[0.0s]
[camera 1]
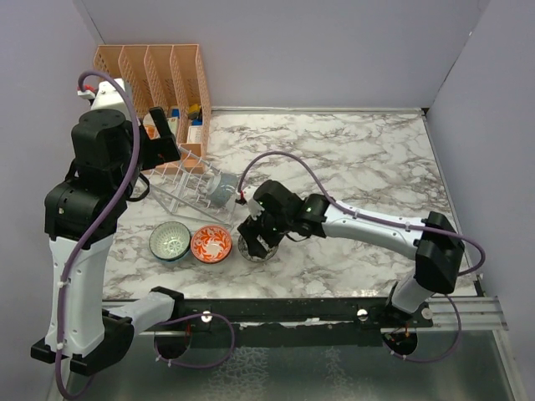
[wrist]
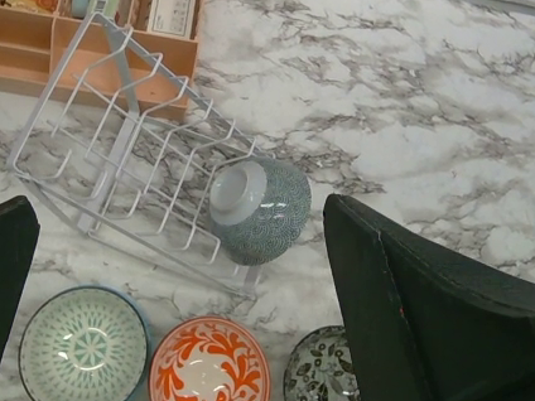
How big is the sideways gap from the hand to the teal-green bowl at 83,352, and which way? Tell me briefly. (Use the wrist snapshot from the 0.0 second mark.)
11 cm to the left.
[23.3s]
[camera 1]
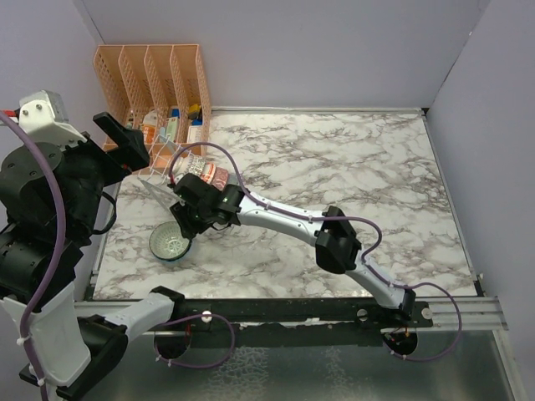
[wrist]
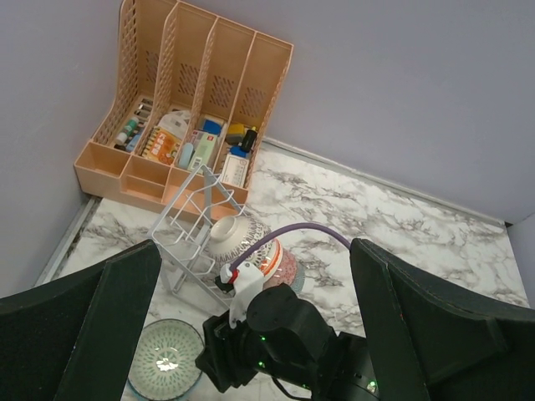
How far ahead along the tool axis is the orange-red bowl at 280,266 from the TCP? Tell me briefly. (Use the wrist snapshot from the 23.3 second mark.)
18 cm ahead.
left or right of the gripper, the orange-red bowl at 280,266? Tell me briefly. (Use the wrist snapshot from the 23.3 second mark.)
Right.
